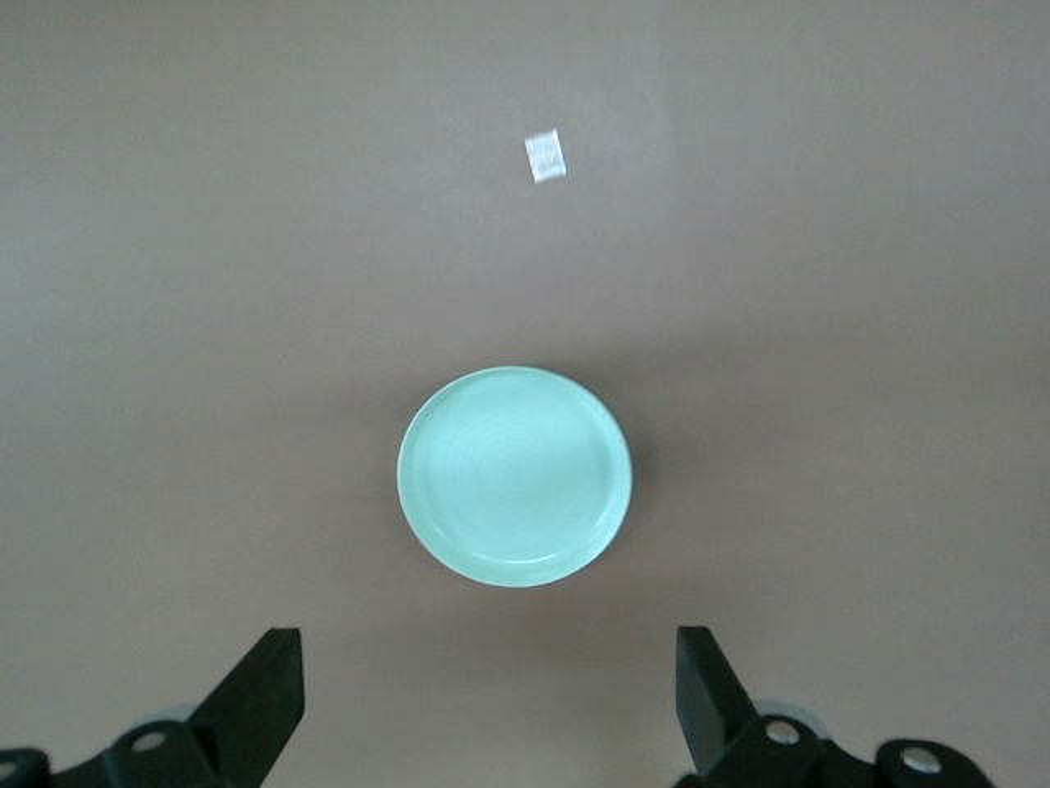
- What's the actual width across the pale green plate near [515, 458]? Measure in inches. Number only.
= 7.4
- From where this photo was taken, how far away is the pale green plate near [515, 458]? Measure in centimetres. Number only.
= 51.6
